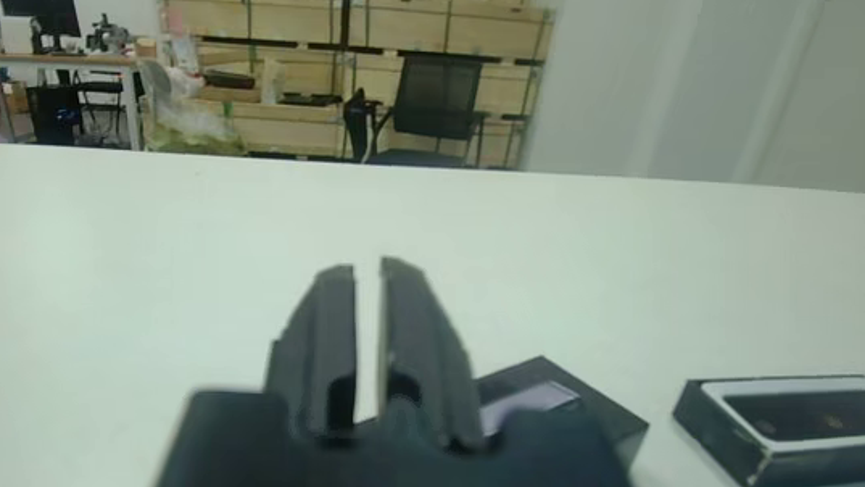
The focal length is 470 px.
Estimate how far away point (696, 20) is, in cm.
235.0
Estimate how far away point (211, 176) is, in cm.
60.1
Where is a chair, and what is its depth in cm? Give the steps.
Location: (416, 104)
Edge pixels: (343, 111), (474, 111)
Apparent size = 474 - 343 = 131 px
Physical size ≈ 66.4 cm
Depth = focal length × physical size / apparent size = 470 × 66.4 / 131 = 238.2 cm
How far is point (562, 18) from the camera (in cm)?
250.3
